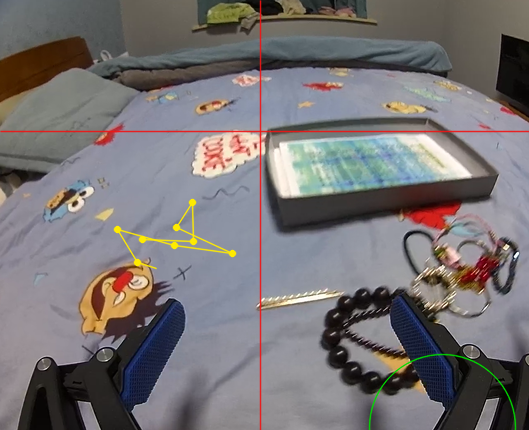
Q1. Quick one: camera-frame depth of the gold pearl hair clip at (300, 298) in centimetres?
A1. 19.2

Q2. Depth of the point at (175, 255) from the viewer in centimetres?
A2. 24.8

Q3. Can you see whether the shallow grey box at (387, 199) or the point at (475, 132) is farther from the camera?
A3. point at (475, 132)

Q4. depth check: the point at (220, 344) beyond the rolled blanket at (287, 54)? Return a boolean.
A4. False

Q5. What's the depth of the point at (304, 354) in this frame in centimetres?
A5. 15.4

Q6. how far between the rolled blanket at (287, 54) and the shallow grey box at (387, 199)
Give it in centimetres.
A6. 102.9

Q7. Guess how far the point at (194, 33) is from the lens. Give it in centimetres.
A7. 175.1

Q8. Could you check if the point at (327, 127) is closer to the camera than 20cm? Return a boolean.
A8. False

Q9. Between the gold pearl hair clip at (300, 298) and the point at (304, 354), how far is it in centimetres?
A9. 4.8

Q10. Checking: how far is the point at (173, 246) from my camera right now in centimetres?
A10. 25.8

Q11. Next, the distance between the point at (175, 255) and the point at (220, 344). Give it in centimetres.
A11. 11.4

